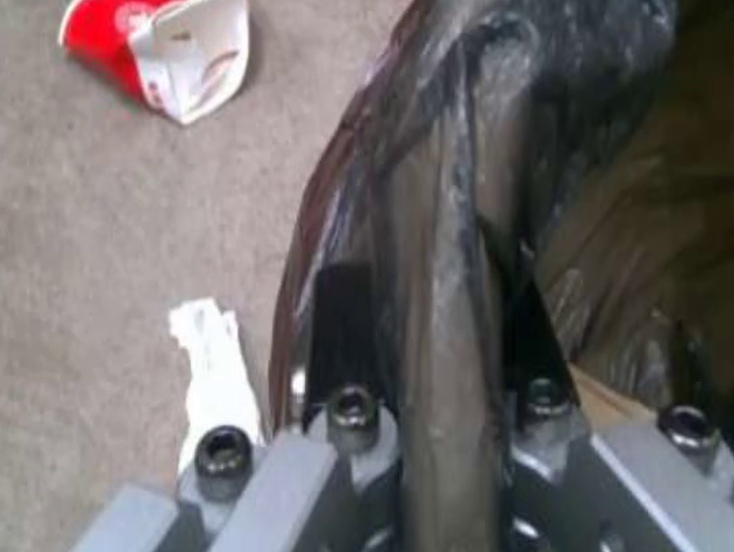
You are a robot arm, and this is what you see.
measured depth of the spot at (x=194, y=360) (metres) ... 0.416
measured depth of the spot at (x=146, y=395) (metres) ... 0.404
measured depth of the spot at (x=181, y=431) (metres) ... 0.401
measured depth of the spot at (x=225, y=355) (metres) ... 0.417
measured depth of the spot at (x=102, y=127) (metres) ... 0.478
measured depth of the spot at (x=8, y=284) (metres) ... 0.412
the spot at (x=45, y=402) distance from lens (metres) ... 0.389
point-to-point distance the spot at (x=102, y=127)–the spot at (x=146, y=395) (metres) ... 0.166
